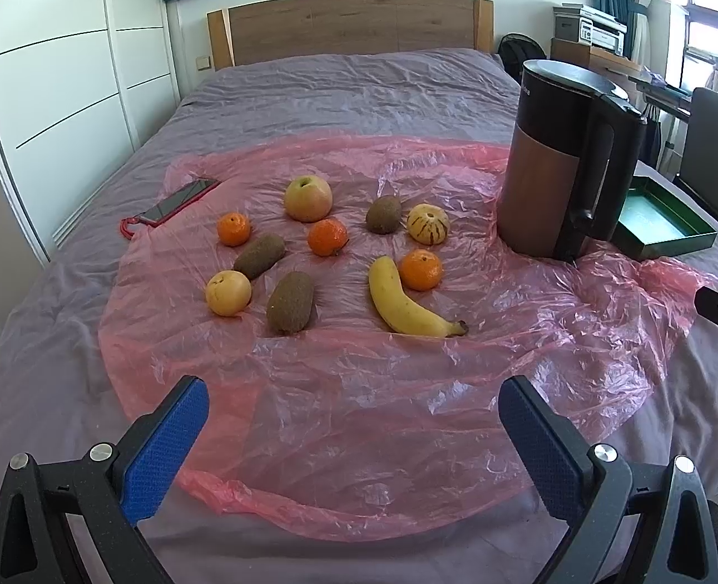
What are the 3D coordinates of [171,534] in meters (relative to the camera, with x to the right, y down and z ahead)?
(-0.131, 0.175, 0.170)

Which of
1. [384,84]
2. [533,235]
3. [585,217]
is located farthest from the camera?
[384,84]

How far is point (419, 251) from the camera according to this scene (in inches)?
14.32

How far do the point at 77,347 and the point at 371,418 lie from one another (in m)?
0.35

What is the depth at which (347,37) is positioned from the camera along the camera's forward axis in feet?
4.65

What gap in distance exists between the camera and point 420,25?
1390 mm

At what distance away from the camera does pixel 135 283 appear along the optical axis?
0.37 meters

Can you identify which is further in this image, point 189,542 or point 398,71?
point 398,71

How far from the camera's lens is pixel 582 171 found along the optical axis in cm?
29.2

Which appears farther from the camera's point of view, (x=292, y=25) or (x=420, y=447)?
(x=292, y=25)

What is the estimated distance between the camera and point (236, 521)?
18.0cm

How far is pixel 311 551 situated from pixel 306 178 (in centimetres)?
43.4

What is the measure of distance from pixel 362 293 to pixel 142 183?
0.59m

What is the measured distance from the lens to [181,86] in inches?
60.04

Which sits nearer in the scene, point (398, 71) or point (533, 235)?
point (533, 235)

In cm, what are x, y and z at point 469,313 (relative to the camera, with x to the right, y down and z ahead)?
(10.7, 2.1, 31.7)

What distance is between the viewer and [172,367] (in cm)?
27.8

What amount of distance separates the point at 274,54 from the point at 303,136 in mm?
1270

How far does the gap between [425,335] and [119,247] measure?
0.47 meters

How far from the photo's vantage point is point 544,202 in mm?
348

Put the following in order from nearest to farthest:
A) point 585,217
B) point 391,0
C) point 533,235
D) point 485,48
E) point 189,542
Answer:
point 189,542, point 585,217, point 533,235, point 391,0, point 485,48

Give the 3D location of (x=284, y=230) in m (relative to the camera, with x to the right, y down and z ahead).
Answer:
(-0.100, -0.082, 0.446)

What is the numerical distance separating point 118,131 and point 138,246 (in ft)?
3.36
